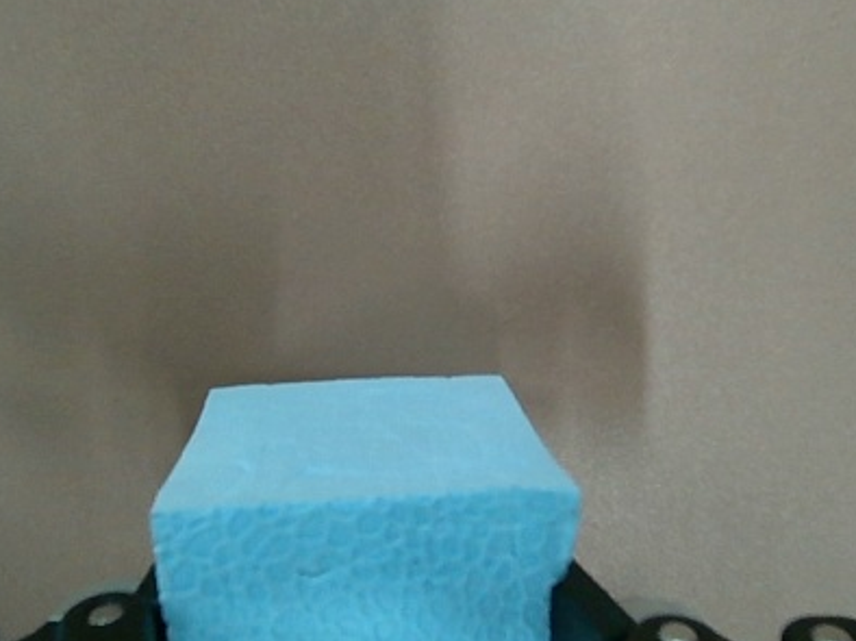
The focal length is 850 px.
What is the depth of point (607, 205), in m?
0.17
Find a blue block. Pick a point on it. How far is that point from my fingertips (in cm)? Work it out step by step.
Where the fingertips would meet: pixel (371, 571), depth ≈ 16.4 cm
Blue block: pixel (361, 537), depth ≈ 11.7 cm
Forward = object depth − fingertip depth = 11.7 − 16.4 = -4.7 cm
Right of the fingertips ≈ 0.2 cm
Down from the fingertips ≈ -2.3 cm
Distance = √(forward² + right² + down²) = √((-4.7)² + 0.2² + (-2.3)²) = 5.2 cm
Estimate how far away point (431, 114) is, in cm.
16.8
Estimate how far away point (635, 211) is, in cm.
17.0
